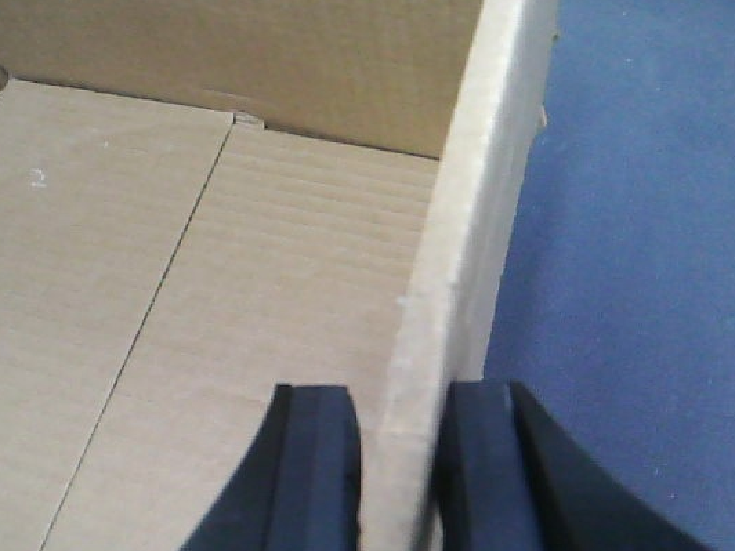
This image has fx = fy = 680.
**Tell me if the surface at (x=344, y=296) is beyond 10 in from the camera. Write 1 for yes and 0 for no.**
1

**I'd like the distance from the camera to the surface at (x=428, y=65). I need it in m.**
Around 0.28 m

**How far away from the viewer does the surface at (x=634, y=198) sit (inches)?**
Around 22 in

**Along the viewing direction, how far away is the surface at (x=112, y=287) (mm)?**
Around 335 mm

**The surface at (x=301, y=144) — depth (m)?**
Around 0.35 m

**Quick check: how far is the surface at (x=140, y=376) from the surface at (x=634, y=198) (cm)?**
Around 42 cm

